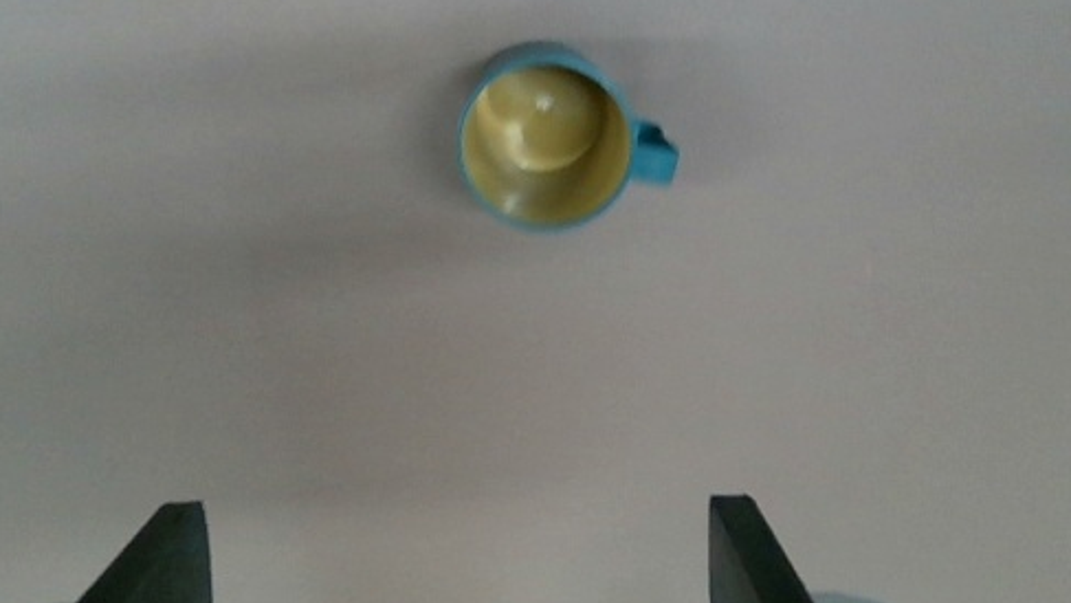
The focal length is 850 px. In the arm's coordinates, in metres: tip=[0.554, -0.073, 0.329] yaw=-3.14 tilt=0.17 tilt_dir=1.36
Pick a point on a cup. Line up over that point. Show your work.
Cup: at (550, 135)
Spot straight below the gripper: (511, 146)
Error right in the picture ≈ 0.023 m
Error up in the picture ≈ 0.006 m
Picture right, in the arm's axes = (cos(yaw), sin(yaw)) = (cos(-3.14), sin(-3.14)) = (-1.000, -0.002)
Picture up, in the arm's axes = (-sin(yaw), cos(yaw)) = (0.002, -1.000)
Move = error right × picture right + error up × picture up = 0.023 × (-1.000, -0.002) + 0.006 × (0.002, -1.000) = (-0.023, -0.006) m
Target = tip + move = (0.554, -0.073) + (-0.023, -0.006) = (0.531, -0.079) m
Distance to move = √((-0.023)² + (-0.006)²) = 0.024 m
Lined up to begin with (within 0.02 m)? 0.024 ≥ 0.02, so no
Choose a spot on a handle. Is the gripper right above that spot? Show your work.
Handle: at (654, 155)
Spot straight below the gripper: (511, 146)
Error right in the picture ≈ 0.076 m
Error up in the picture ≈ 0.003 m
Picture right, in the arm's axes = (cos(yaw), sin(yaw)) = (cos(-3.14), sin(-3.14)) = (-1.000, -0.002)
Picture up, in the arm's axes = (-sin(yaw), cos(yaw)) = (0.002, -1.000)
Move = error right × picture right + error up × picture up = 0.076 × (-1.000, -0.002) + 0.003 × (0.002, -1.000) = (-0.076, -0.003) m
Target = tip + move = (0.554, -0.073) + (-0.076, -0.003) = (0.478, -0.076) m
Distance to move = √((-0.076)² + (-0.003)²) = 0.076 m
Lined up (within 0.02 m)? 0.076 ≥ 0.02, so no
